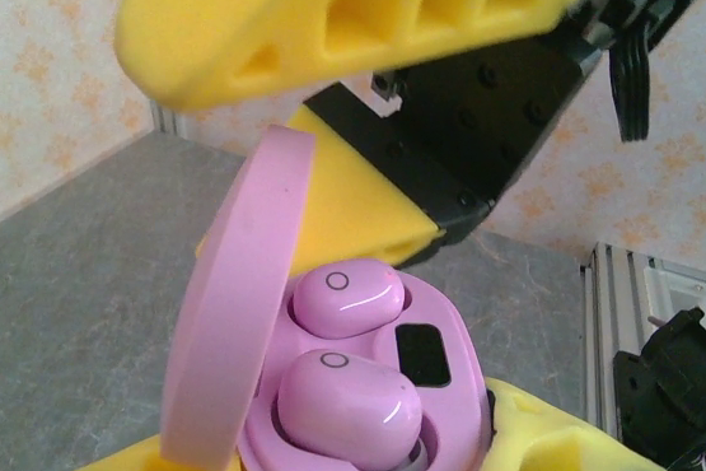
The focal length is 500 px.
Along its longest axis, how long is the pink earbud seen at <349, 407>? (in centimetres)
~2.1 cm.

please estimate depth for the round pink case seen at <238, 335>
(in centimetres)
~5.0 cm.

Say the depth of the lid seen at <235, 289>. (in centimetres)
~5.1 cm.

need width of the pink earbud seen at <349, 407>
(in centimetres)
~1.4 cm.

